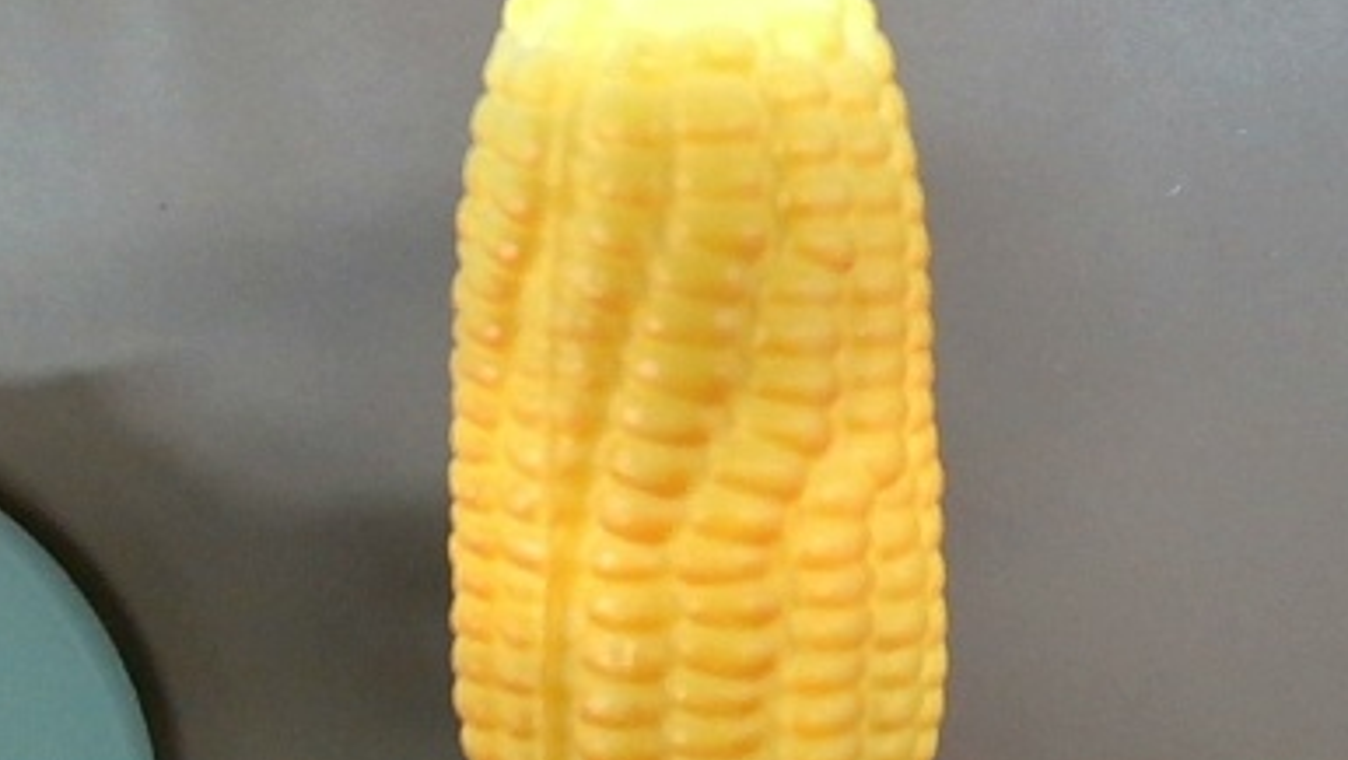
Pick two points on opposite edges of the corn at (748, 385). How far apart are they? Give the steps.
True span ≈ 4.2 cm
Edge pixels: (456, 385), (929, 385)
Span in the image = 929 − 456 = 473 px
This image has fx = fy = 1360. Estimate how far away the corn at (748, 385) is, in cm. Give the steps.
Distance from the camera = focal length × true span ÷ span in the image = 1360 × 4.2 ÷ 473 = 12.1 cm
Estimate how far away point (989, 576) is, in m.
0.420
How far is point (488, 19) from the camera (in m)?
0.404
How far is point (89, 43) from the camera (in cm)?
42.0
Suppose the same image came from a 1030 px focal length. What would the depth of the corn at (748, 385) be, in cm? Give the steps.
Distance from the camera = focal length × true span ÷ span in the image = 1030 × 4.2 ÷ 473 = 9.1 cm
